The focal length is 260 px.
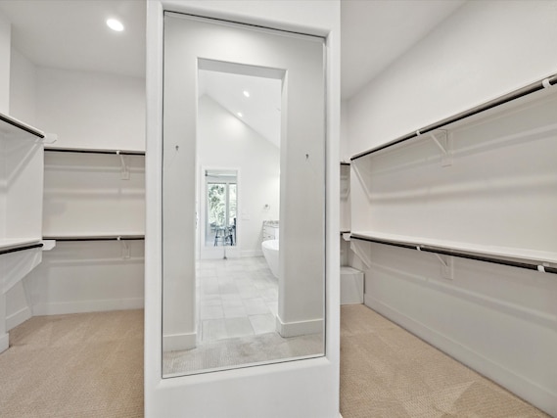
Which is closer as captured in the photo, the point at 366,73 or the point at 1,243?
the point at 1,243

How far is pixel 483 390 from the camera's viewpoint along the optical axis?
1.65 meters

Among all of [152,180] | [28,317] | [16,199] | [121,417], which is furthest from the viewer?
[28,317]

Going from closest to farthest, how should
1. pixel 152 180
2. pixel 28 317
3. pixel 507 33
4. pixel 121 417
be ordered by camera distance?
1. pixel 152 180
2. pixel 121 417
3. pixel 507 33
4. pixel 28 317

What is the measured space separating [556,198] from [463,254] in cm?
52

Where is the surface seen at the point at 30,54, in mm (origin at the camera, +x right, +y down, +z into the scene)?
(-2396, -1494, 2388)

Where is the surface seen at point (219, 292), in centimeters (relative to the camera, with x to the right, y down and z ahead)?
(-34, 48, 147)

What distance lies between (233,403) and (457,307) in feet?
5.72

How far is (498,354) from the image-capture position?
1.72 m

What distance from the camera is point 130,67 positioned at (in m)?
2.67

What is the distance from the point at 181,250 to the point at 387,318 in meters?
2.34

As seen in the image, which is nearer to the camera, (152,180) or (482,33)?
(152,180)

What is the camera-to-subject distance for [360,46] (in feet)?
7.95

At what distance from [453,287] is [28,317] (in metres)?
3.89

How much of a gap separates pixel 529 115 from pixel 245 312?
1981 mm

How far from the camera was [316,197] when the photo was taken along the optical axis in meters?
1.38

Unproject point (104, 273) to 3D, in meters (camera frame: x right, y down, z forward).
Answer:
(-1.93, 0.71, 2.77)

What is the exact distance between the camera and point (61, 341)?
2083 mm

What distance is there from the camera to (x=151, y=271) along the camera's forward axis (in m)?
1.11

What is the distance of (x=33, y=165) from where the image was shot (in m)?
2.06

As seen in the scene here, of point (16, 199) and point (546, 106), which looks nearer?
point (546, 106)

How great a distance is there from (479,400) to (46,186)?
3.96 meters

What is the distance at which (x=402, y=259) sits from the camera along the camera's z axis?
2569mm
